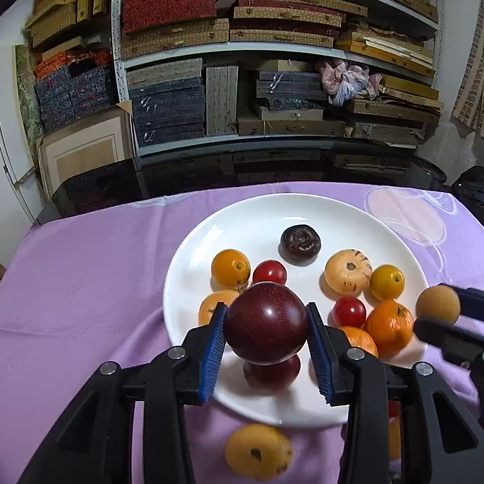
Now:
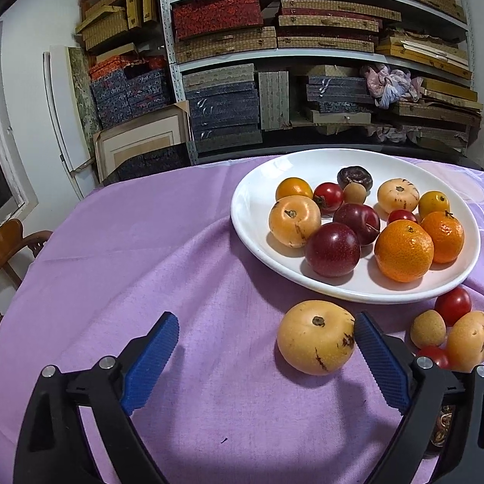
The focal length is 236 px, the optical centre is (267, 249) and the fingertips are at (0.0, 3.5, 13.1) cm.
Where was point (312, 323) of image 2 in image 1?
[251, 455]
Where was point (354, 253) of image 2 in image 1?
[294, 367]
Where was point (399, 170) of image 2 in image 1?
[350, 220]
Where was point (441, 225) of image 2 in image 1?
[390, 322]
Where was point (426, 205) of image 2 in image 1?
[378, 283]
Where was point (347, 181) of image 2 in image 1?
[292, 249]
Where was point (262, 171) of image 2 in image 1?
[197, 236]
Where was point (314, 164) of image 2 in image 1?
[257, 219]
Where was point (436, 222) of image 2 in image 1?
[385, 317]
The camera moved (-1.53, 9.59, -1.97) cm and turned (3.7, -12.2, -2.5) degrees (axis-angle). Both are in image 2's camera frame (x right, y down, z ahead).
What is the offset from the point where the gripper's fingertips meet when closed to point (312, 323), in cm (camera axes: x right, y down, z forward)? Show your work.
Same point in image 1: (251, 455)
Lens distortion: too large to triangulate
Depth: about 12.1 cm
Right of the camera: about 2.4 cm
Down from the camera: about 4.0 cm
Offset = (right, down, depth) - fingertips = (2.4, 4.0, 12.1) - (0.0, 3.5, 13.1) = (2.4, 0.5, -1.0) cm
Would closing now pinch that exact spot? maybe
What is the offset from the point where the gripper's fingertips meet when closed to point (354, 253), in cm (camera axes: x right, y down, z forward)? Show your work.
Same point in image 1: (294, 367)
Lens distortion: too large to triangulate
Depth: about 15.9 cm
Right of the camera: about 6.2 cm
Down from the camera: about 0.3 cm
Offset = (right, down, depth) - fingertips = (6.2, 0.3, 15.9) - (0.0, 3.5, 13.1) = (6.2, -3.2, 2.8) cm
Would closing now pinch that exact spot? no
